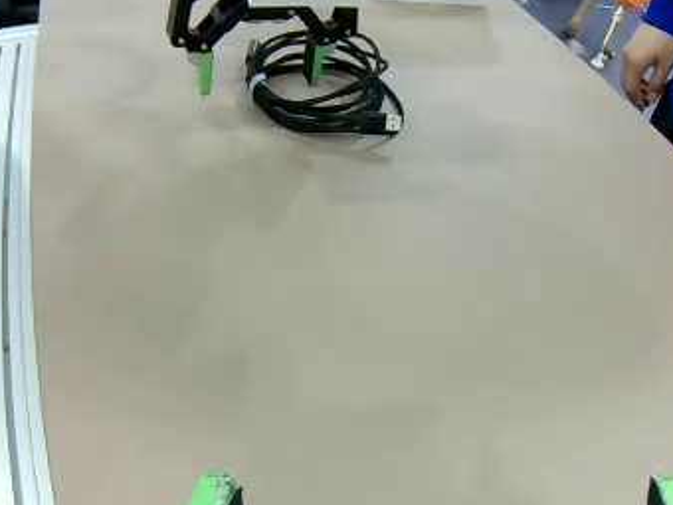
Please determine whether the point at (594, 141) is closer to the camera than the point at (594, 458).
No
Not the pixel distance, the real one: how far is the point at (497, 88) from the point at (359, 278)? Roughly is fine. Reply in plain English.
Estimated: 33 cm.
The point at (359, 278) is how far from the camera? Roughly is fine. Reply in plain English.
It's about 46 cm away.
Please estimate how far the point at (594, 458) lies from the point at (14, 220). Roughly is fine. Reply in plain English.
Roughly 58 cm.
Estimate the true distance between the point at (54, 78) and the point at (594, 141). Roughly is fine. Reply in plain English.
Around 51 cm.
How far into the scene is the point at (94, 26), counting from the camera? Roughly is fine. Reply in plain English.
The depth is 70 cm.
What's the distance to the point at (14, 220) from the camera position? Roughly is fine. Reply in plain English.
68 cm, roughly.
